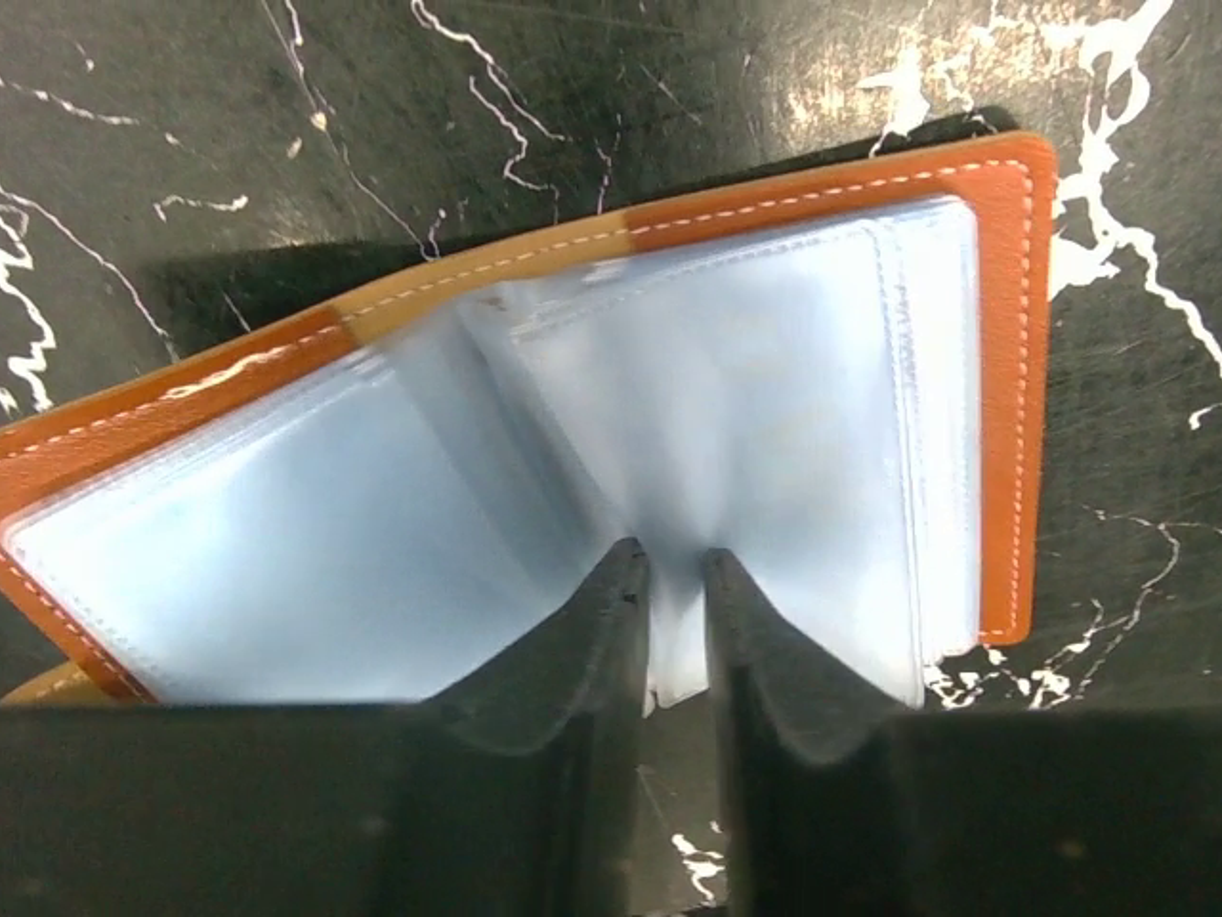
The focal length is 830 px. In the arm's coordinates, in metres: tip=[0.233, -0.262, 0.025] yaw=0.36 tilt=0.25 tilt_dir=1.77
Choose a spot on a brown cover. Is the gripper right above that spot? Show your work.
Brown cover: at (0, 472)
Where the gripper would land: (672, 564)
Offset right in the picture ≈ -0.094 m
Offset up in the picture ≈ 0.033 m
Picture right, in the arm's axes = (cos(yaw), sin(yaw)) = (cos(0.36), sin(0.36)) = (0.936, 0.352)
Picture up, in the arm's axes = (-sin(yaw), cos(yaw)) = (-0.352, 0.936)
Move = offset right × picture right + offset up × picture up = -0.094 × (0.936, 0.352) + 0.033 × (-0.352, 0.936) = (-0.100, -0.002) m
Goal = tip + move = (0.233, -0.262) + (-0.100, -0.002) = (0.133, -0.264) m
Distance to move = √((-0.100)² + (-0.002)²) = 0.100 m
Lined up (within 0.02 m)? 0.100 ≥ 0.02, so no
